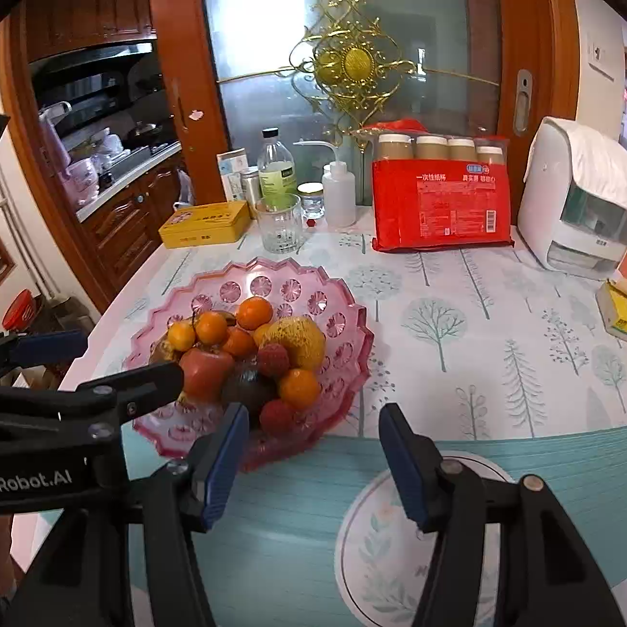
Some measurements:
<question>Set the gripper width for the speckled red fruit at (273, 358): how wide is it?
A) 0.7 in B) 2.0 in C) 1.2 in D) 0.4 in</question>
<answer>C)</answer>
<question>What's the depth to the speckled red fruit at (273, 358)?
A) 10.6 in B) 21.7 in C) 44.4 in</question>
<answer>A)</answer>
